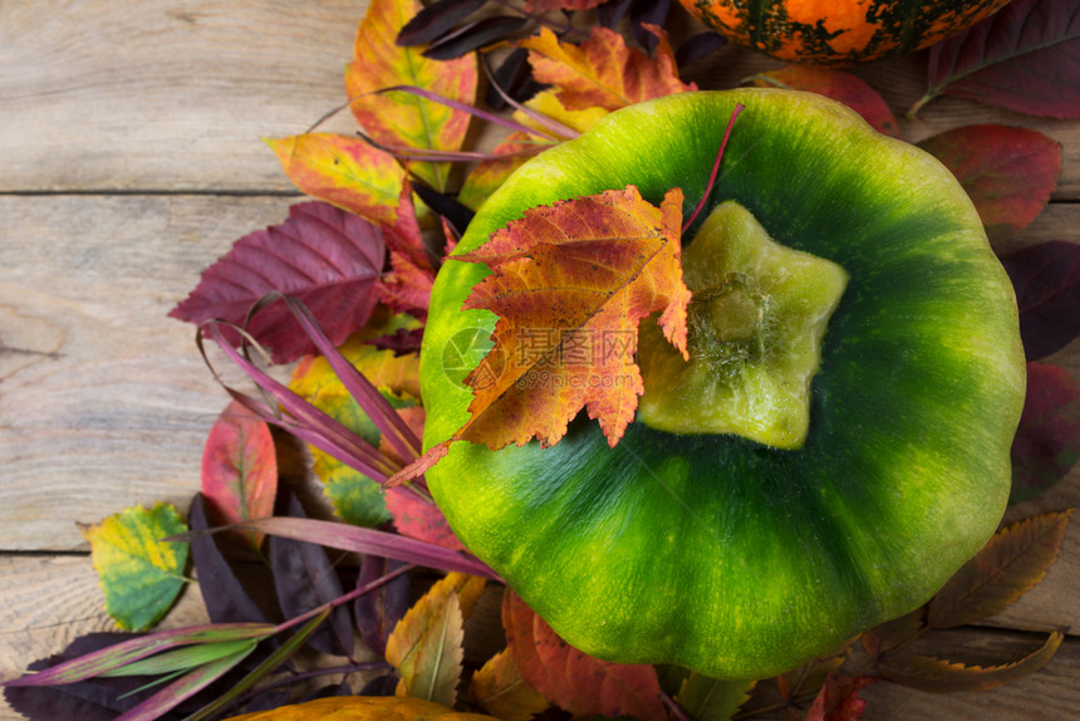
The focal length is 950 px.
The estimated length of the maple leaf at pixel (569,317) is 0.117 m.
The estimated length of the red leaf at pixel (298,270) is 0.095 m.
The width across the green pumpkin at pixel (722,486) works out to 0.184 m.
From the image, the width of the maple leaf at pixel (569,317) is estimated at 0.071 m.
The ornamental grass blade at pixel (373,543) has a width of 0.009 m.
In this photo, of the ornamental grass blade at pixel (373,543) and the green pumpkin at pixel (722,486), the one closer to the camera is the green pumpkin.
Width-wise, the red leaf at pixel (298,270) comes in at 0.056 m.
